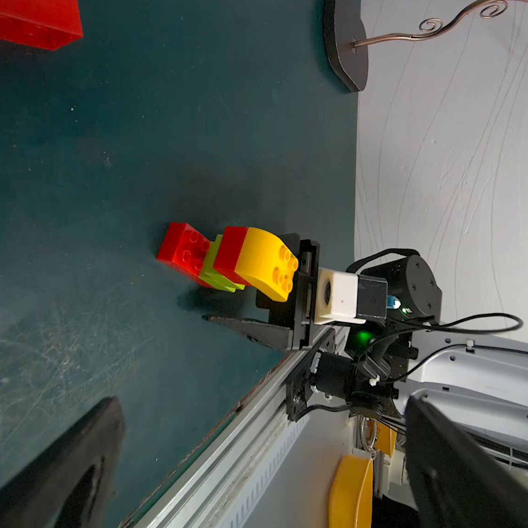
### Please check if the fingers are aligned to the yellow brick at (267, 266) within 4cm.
Yes

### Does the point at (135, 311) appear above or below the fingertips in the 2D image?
Above

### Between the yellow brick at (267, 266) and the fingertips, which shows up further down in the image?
The fingertips

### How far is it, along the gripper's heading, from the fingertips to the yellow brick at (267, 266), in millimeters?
Around 125mm

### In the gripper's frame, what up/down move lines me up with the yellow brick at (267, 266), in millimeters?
Down: 25mm

